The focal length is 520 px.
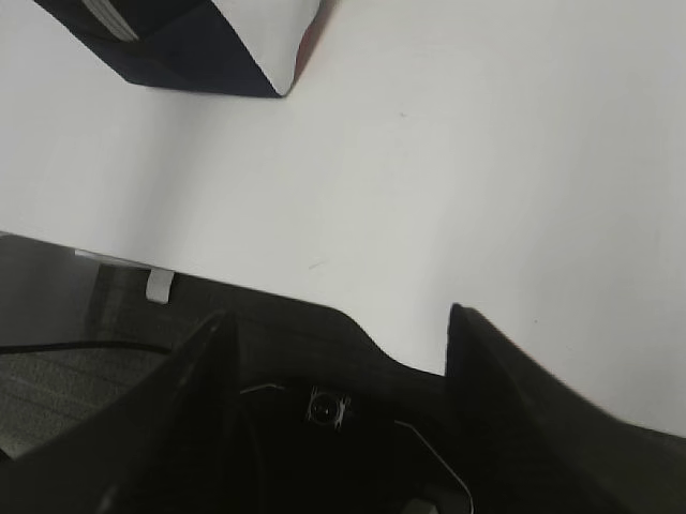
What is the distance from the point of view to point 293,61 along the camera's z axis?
38.3 centimetres

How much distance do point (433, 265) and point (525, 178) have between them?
3.12 inches

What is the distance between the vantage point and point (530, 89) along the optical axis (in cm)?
34.6

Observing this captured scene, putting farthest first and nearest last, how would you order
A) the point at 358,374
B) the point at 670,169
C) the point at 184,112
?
the point at 358,374
the point at 184,112
the point at 670,169

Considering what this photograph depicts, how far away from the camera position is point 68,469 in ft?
0.21

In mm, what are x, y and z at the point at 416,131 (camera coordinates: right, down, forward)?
(48, -73, 361)

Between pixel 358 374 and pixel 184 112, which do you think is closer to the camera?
pixel 184 112

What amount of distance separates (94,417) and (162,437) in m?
0.01

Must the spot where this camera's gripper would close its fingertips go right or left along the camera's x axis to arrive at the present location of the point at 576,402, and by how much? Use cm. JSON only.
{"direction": "right", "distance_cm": 3.7}

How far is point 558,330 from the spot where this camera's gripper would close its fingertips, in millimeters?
222

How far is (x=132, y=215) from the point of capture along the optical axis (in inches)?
16.07

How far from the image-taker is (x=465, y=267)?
0.33 m

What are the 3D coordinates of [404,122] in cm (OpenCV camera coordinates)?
(4.1, -8.0, 36.5)

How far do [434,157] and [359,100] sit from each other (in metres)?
0.07

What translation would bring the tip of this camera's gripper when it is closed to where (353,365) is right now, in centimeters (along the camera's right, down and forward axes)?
(1.6, 24.3, 97.6)

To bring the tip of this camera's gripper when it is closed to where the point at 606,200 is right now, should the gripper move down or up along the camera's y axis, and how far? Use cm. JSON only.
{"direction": "up", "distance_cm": 4.7}

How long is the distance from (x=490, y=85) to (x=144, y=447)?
336mm

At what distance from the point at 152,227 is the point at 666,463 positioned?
385 mm

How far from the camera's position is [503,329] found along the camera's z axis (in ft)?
1.02

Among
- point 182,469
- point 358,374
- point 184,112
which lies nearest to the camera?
point 182,469

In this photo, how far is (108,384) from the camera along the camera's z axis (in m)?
1.21

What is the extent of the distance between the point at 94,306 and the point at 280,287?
112.5 cm

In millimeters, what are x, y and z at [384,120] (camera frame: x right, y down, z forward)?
(27, -82, 370)

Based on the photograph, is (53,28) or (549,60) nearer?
(549,60)

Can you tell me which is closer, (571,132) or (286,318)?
(571,132)

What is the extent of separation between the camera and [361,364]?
1.09 metres

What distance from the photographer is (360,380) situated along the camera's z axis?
1.08 m
